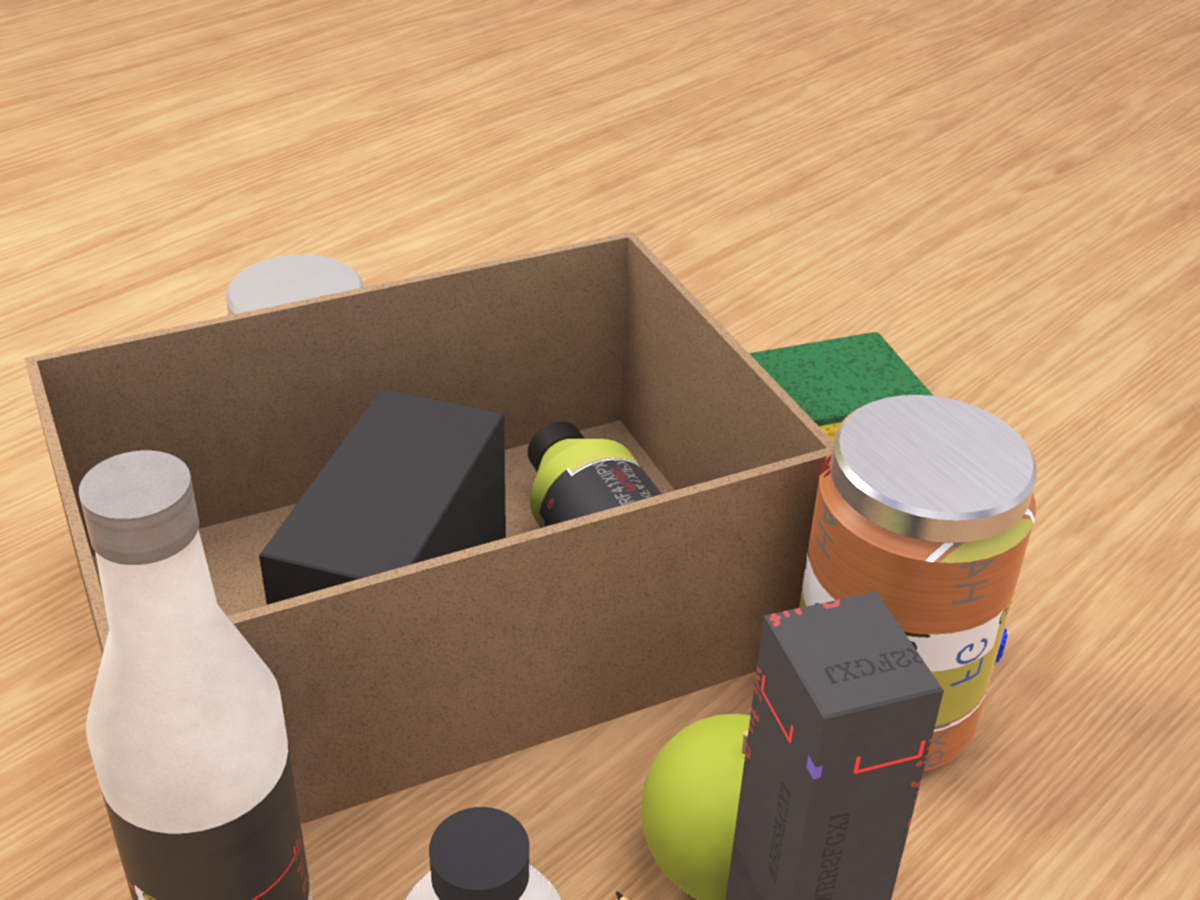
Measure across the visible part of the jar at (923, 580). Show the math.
Physical size ≈ 8.2 cm
Edge pixels: (808, 548), (1010, 604)
Size in pixels = √((1010 - 808)² + (604 - 548)²) = 210 px
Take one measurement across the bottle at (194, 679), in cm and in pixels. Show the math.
Physical size ≈ 5.3 cm
Edge pixels: (92, 695), (268, 668)
Size in pixels = √((268 - 92)² + (695 - 668)²) = 178 px
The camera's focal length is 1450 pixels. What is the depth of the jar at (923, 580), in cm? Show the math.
Depth = focal length · physical size / size in pixels = 1450 · 8.2 / 210 = 56.6 cm
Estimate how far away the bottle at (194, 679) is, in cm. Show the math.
Depth = focal length · physical size / size in pixels = 1450 · 5.3 / 178 = 43.2 cm
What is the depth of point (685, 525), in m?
0.591
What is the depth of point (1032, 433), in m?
0.822
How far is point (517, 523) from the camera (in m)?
0.744
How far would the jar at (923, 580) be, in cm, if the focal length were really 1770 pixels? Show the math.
Depth = focal length · physical size / size in pixels = 1770 · 8.2 / 210 = 69.1 cm
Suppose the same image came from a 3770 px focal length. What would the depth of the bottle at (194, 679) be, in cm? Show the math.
Depth = focal length · physical size / size in pixels = 3770 · 5.3 / 178 = 112.3 cm
